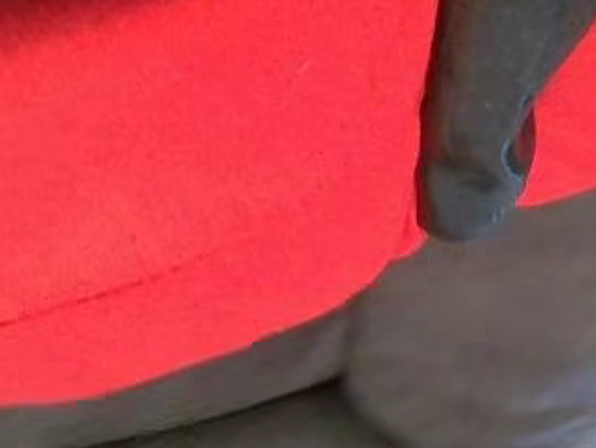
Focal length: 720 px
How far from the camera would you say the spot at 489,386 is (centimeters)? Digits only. 59.1
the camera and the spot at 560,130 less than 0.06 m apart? Nope.
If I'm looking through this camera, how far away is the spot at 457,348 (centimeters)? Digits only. 56.7
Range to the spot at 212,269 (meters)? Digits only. 0.073
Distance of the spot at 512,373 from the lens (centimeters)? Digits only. 56.8
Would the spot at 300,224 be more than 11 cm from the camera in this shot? Nope.
